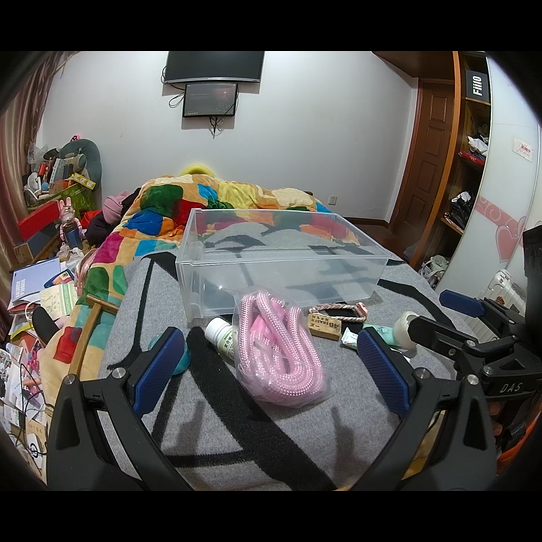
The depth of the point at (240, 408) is 14 cm.
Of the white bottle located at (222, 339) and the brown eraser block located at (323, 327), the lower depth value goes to the white bottle.
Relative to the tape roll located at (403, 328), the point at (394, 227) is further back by 202 cm.
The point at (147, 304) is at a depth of 22 cm.
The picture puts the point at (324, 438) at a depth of 12 cm.
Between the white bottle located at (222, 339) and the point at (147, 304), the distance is 12 cm.
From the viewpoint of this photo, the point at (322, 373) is 15 cm away.
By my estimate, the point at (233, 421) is 13 cm from the camera.
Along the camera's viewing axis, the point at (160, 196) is 63 cm out.
